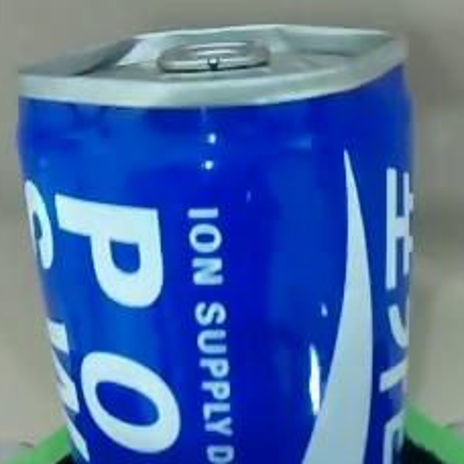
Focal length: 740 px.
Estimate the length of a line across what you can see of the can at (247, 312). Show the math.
True span: about 4.4 cm
Edge pixels: (47, 318), (405, 309)
Apparent span = sqrt((405 - 47)^2 + (318 - 309)^2) = 358 px
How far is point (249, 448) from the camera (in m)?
0.08
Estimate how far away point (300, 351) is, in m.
0.08
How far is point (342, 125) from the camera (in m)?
0.08
